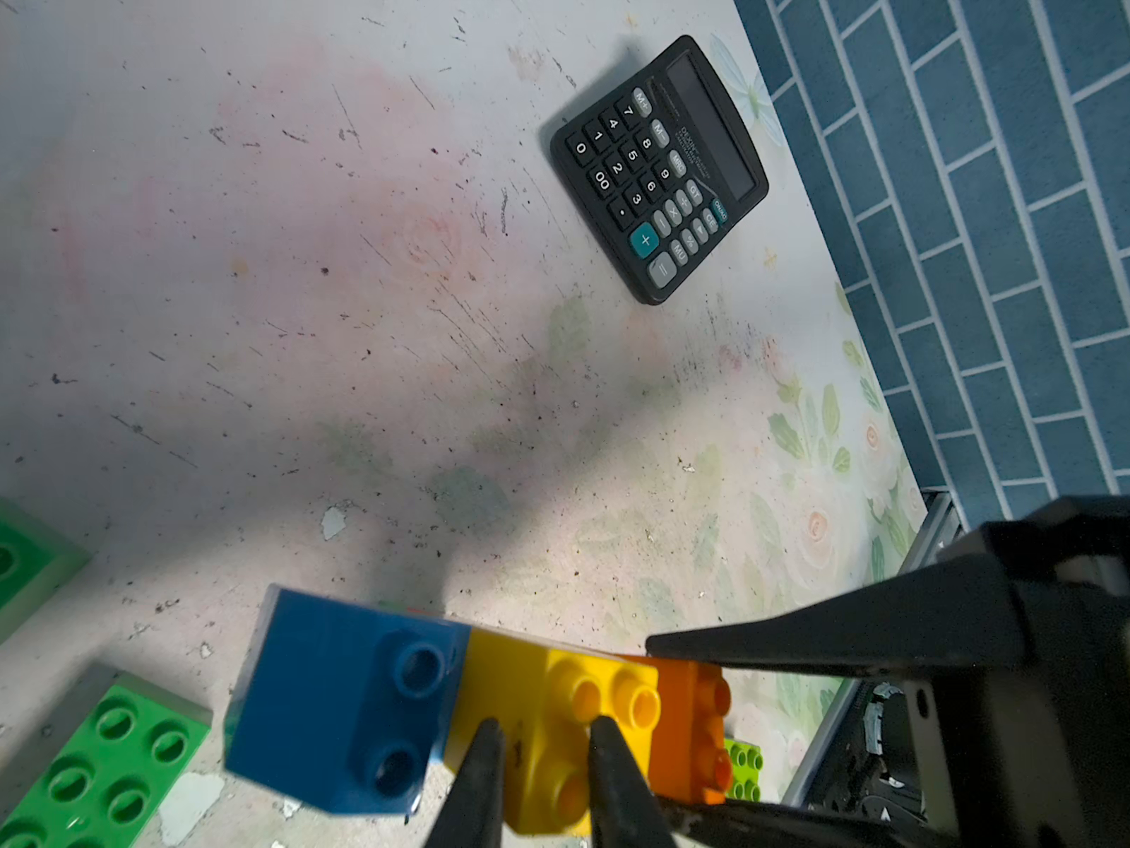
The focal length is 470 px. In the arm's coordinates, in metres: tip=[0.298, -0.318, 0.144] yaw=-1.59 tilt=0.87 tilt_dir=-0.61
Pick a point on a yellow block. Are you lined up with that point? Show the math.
Yellow block: at (541, 687)
Spot straight below the gripper: (546, 724)
Error right in the picture ≈ -0.006 m
Error up in the picture ≈ 0.008 m
Picture right, in the arm's axes = (cos(yaw), sin(yaw)) = (cos(-1.59), sin(-1.59)) = (-0.019, -1.000)
Picture up, in the arm's axes = (-sin(yaw), cos(yaw)) = (1.000, -0.019)
Move = error right × picture right + error up × picture up = -0.006 × (-0.019, -1.000) + 0.008 × (1.000, -0.019) = (0.008, 0.006) m
New position = tip + move = (0.298, -0.318) + (0.008, 0.006) = (0.306, -0.312) m
Distance to move = √(0.008² + 0.006²) = 0.010 m
Lined up (within 0.02 m)? 0.010 < 0.02, so yes
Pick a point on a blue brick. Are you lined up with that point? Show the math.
Blue brick: at (343, 702)
Spot straight below the gripper: (546, 724)
Error right in the picture ≈ -0.036 m
Error up in the picture ≈ 0.006 m
Picture right, in the arm's axes = (cos(yaw), sin(yaw)) = (cos(-1.59), sin(-1.59)) = (-0.019, -1.000)
Picture up, in the arm's axes = (-sin(yaw), cos(yaw)) = (1.000, -0.019)
Move = error right × picture right + error up × picture up = -0.036 × (-0.019, -1.000) + 0.006 × (1.000, -0.019) = (0.007, 0.036) m
New position = tip + move = (0.298, -0.318) + (0.007, 0.036) = (0.305, -0.282) m
Distance to move = √(0.007² + 0.036²) = 0.037 m
Lined up (within 0.02 m)? 0.037 ≥ 0.02, so no
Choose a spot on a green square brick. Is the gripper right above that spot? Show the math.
Green square brick: at (89, 805)
Spot straight below the gripper: (546, 724)
Error right in the picture ≈ -0.083 m
Error up in the picture ≈ -0.034 m
Picture right, in the arm's axes = (cos(yaw), sin(yaw)) = (cos(-1.59), sin(-1.59)) = (-0.019, -1.000)
Picture up, in the arm's axes = (-sin(yaw), cos(yaw)) = (1.000, -0.019)
Move = error right × picture right + error up × picture up = -0.083 × (-0.019, -1.000) + (-0.034) × (1.000, -0.019) = (-0.032, 0.084) m
New position = tip + move = (0.298, -0.318) + (-0.032, 0.084) = (0.266, -0.234) m
Distance to move = √((-0.032)² + 0.084²) = 0.090 m
Lined up (within 0.02 m)? 0.090 ≥ 0.02, so no
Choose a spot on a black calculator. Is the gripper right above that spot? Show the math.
Black calculator: at (654, 157)
Spot straight below the gripper: (546, 724)
Error right in the picture ≈ 0.153 m
Error up in the picture ≈ 0.279 m
Picture right, in the arm's axes = (cos(yaw), sin(yaw)) = (cos(-1.59), sin(-1.59)) = (-0.019, -1.000)
Picture up, in the arm's axes = (-sin(yaw), cos(yaw)) = (1.000, -0.019)
Move = error right × picture right + error up × picture up = 0.153 × (-0.019, -1.000) + 0.279 × (1.000, -0.019) = (0.276, -0.158) m
New position = tip + move = (0.298, -0.318) + (0.276, -0.158) = (0.574, -0.476) m
Distance to move = √(0.276² + (-0.158)²) = 0.318 m
Lined up (within 0.02 m)? 0.318 ≥ 0.02, so no
